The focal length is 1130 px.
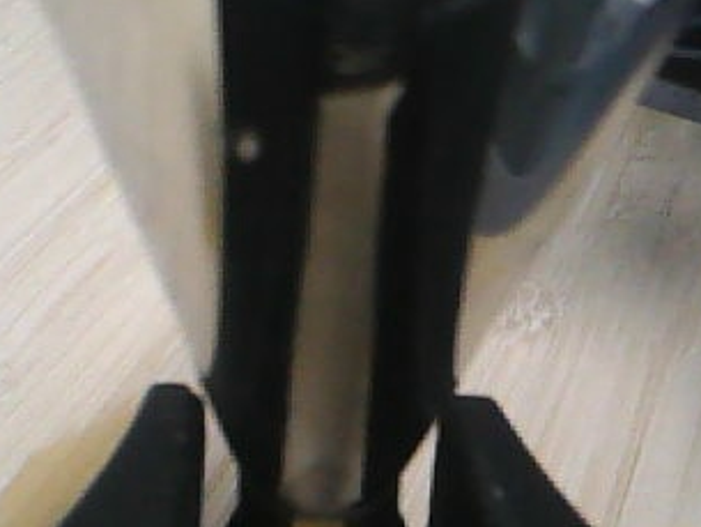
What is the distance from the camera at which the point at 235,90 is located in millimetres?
72

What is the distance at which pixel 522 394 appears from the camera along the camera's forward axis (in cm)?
20.9

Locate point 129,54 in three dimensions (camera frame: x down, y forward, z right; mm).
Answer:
(-15, 78, -15)

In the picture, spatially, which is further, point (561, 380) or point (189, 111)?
point (561, 380)

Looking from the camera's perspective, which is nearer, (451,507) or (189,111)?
(189,111)

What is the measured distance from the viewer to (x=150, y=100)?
0.260 feet

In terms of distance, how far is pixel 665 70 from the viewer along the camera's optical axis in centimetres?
17.7

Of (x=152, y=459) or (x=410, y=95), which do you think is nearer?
(x=410, y=95)

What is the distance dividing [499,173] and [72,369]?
0.138m

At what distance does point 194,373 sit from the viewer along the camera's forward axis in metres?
0.205

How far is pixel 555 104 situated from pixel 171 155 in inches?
1.10

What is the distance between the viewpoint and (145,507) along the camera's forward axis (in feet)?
0.295

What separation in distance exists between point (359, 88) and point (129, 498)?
4.1 cm

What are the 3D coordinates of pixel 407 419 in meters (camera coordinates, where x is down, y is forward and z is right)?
(0.014, 0.102, 0.005)

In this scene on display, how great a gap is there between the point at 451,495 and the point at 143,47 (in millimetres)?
54

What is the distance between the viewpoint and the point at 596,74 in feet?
0.271

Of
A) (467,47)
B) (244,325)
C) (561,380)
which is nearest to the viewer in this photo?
(467,47)

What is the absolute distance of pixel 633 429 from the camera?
0.205m

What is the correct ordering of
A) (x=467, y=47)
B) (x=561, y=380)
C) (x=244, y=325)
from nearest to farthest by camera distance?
(x=467, y=47), (x=244, y=325), (x=561, y=380)

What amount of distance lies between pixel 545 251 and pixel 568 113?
0.156m

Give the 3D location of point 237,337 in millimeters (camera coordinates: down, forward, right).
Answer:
(6, 92, -9)

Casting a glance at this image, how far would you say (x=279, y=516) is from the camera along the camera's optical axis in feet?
0.355
